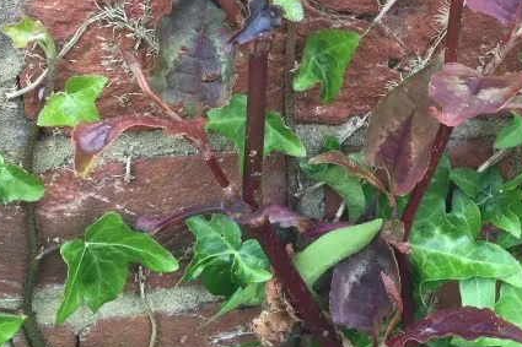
Query: How long is the green ivy leaf at (106, 263) please (cm)? A rough figure will do. Answer in JSON.
Result: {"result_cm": 5}
